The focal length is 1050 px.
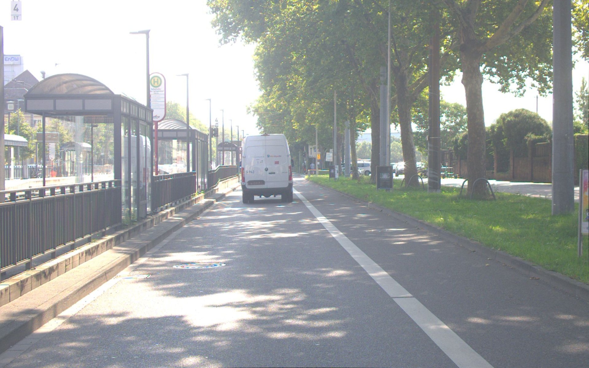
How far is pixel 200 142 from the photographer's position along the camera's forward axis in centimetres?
4058

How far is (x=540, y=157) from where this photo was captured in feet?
201

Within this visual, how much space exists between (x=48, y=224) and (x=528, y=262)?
630cm

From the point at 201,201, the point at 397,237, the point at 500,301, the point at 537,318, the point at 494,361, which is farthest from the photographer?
the point at 201,201

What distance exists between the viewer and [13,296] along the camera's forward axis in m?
10.8

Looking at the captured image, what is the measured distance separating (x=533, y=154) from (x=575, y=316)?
182ft

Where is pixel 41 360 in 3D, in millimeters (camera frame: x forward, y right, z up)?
(8351, -1996, -1426)

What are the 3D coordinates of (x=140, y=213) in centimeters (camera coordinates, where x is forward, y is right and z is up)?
(2135, -309, -67)

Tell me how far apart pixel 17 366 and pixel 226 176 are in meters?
48.0

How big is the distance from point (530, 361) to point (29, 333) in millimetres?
4404

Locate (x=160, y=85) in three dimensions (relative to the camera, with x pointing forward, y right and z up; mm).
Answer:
(29501, -3696, 2651)

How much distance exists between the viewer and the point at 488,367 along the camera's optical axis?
25.4ft

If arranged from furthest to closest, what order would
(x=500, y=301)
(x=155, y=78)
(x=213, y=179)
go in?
(x=213, y=179) → (x=155, y=78) → (x=500, y=301)

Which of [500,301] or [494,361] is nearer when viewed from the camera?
[494,361]

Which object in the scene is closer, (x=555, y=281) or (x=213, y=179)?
(x=555, y=281)

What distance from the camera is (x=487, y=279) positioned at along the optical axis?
43.1 ft

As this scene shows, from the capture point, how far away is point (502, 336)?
9160 mm

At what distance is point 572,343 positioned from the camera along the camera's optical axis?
8715mm

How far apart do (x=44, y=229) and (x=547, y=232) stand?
9.69 metres

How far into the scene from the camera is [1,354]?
335 inches

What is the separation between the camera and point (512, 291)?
1214 centimetres

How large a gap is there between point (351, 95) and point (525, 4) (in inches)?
1533
